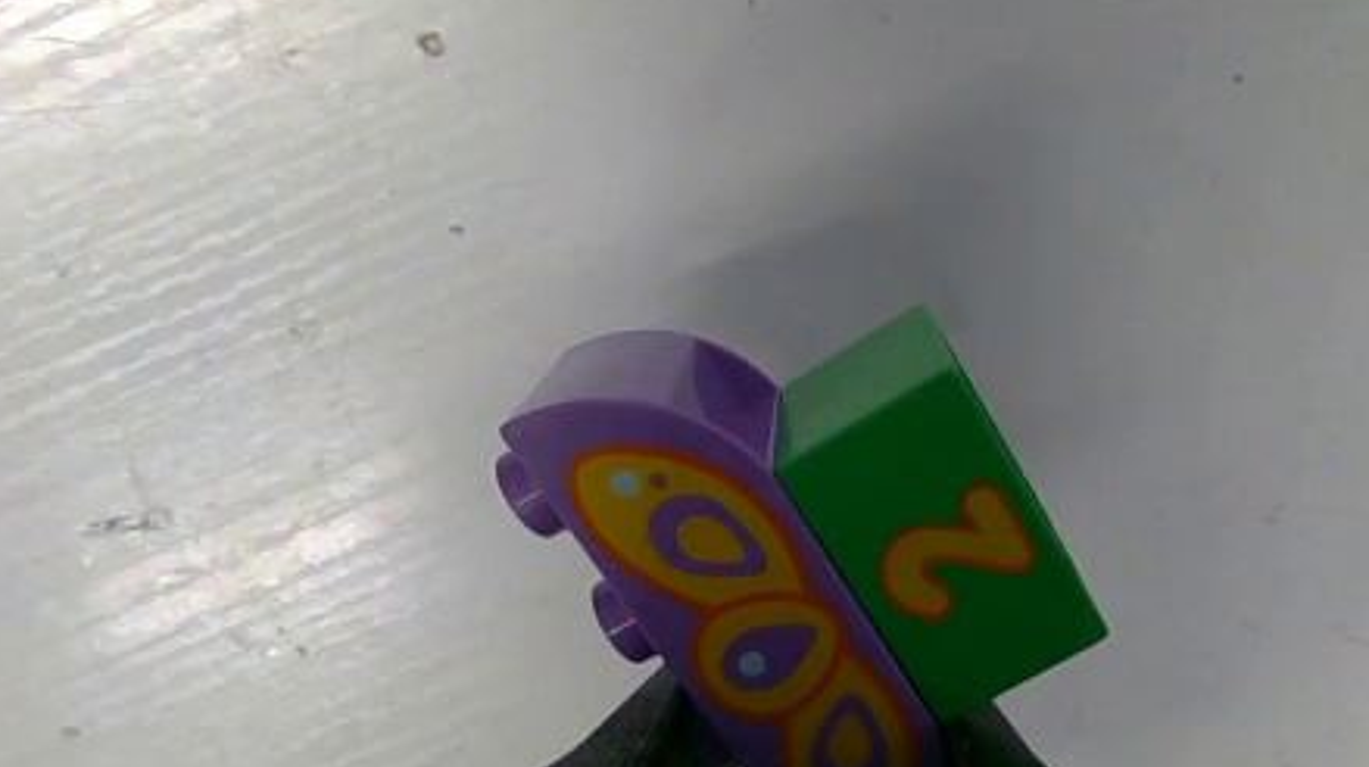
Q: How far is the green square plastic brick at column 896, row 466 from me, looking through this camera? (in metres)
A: Depth: 0.110 metres.
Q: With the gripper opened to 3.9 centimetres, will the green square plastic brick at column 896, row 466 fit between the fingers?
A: yes
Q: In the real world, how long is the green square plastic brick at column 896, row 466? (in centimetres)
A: About 3.7 centimetres.
